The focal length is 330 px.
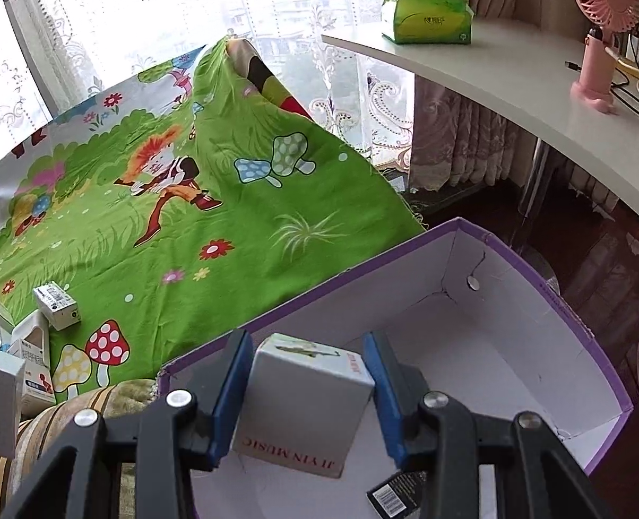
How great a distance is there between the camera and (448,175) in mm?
1018

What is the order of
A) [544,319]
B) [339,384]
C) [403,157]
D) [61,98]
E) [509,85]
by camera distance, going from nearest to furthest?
[339,384] < [544,319] < [509,85] < [61,98] < [403,157]

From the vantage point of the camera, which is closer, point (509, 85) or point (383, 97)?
point (509, 85)

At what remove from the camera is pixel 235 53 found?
38.1 cm

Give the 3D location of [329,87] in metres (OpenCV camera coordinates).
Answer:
(0.026, -0.415, 0.713)

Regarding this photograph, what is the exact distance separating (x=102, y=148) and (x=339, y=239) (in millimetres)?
517

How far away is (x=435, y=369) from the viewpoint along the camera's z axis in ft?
1.006

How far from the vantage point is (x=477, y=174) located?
40.05 inches

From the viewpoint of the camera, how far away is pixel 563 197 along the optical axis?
115.9 centimetres

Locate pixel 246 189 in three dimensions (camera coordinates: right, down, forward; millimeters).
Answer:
(-77, -74, 335)

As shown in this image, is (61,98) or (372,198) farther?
(61,98)

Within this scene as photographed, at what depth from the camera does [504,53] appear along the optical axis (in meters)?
0.370

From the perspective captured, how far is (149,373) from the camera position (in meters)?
0.235

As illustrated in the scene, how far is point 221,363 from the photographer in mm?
93

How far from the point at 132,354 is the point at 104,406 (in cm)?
7.0

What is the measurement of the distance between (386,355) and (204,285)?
0.714ft

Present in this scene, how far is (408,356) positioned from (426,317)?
0.052 m

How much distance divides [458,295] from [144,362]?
12.75 inches

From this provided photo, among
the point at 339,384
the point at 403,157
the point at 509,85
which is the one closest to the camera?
the point at 339,384

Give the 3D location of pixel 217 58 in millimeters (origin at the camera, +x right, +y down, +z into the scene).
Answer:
(-159, -317, 427)

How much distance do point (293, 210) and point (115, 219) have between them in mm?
269

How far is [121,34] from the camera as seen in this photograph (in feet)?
1.549

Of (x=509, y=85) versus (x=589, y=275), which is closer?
(x=509, y=85)
